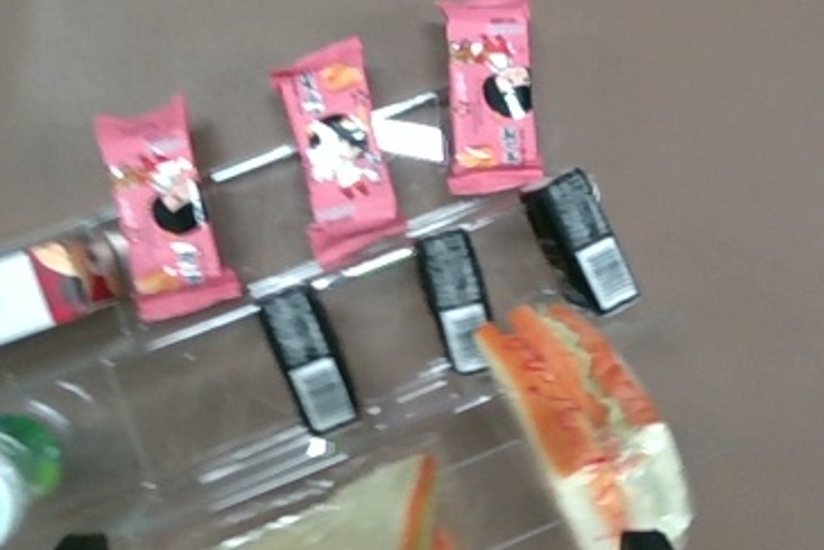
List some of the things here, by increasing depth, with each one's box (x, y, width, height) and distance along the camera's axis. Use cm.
1. small black packet: [258, 285, 100, 150]; 42.3 cm
2. small black packet: [417, 229, 74, 144]; 43.0 cm
3. small black packet: [523, 170, 118, 145]; 43.5 cm
4. pink snack packet: [95, 95, 147, 226]; 49.5 cm
5. pink snack packet: [272, 38, 133, 231]; 50.3 cm

